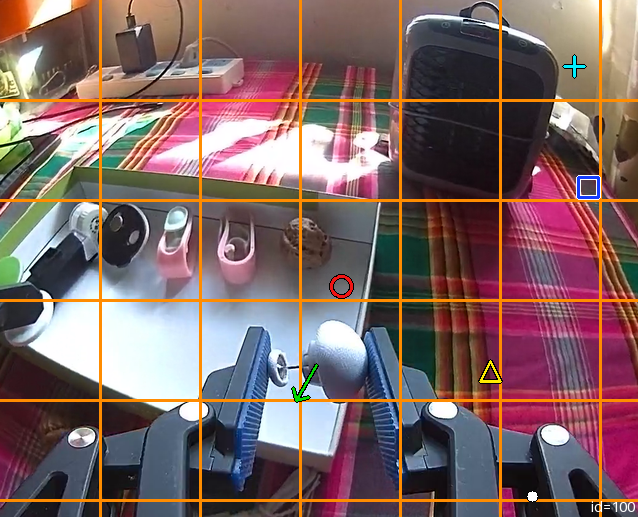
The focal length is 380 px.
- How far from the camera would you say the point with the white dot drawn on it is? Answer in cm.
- 6.0 centimeters
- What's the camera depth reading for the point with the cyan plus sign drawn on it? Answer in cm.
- 42.8 centimeters
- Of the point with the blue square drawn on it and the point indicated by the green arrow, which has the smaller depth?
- The point indicated by the green arrow
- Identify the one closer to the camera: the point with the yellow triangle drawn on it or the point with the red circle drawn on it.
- The point with the yellow triangle drawn on it
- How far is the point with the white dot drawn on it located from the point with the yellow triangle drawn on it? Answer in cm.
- 13.1 centimeters
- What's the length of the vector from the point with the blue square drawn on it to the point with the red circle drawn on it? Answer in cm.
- 29.0 centimeters
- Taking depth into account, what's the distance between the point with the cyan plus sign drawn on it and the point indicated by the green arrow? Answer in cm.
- 60.1 centimeters
